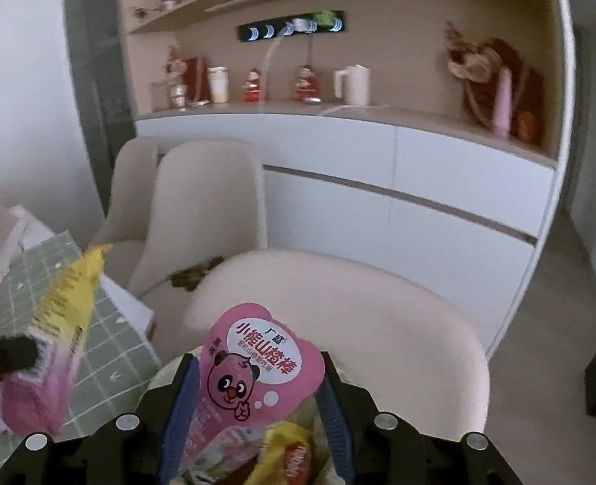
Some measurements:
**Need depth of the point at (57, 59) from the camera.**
1.432 m

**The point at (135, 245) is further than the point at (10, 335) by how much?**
0.909 m

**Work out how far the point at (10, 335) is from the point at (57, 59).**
2.117 m

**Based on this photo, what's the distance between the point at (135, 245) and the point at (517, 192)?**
1.389 m

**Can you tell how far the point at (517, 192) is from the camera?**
0.622 m

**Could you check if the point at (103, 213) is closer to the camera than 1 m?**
no

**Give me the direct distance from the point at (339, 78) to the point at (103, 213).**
2.045 m

